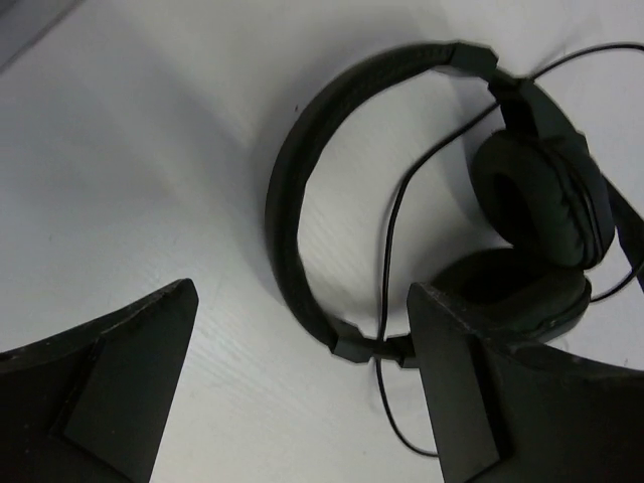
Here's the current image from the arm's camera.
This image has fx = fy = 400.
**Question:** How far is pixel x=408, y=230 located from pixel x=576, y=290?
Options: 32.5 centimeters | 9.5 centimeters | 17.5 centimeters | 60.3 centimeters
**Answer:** 9.5 centimeters

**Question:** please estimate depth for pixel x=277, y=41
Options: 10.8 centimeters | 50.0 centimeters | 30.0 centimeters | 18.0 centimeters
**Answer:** 18.0 centimeters

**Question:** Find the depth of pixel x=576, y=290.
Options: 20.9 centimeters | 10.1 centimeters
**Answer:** 20.9 centimeters

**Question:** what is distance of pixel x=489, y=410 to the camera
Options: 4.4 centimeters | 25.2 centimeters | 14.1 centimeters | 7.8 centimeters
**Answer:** 7.8 centimeters

